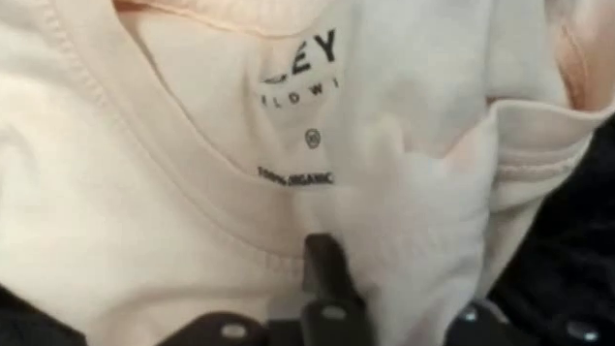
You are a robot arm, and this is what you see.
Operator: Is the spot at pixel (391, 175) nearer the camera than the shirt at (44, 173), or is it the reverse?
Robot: The spot at pixel (391, 175)
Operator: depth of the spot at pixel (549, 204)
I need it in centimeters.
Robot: 22.5 cm
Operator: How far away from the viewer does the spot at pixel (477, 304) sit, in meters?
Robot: 0.135 m
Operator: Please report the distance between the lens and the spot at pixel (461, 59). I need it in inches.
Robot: 5.3 in
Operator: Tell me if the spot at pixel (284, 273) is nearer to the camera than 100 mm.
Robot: No
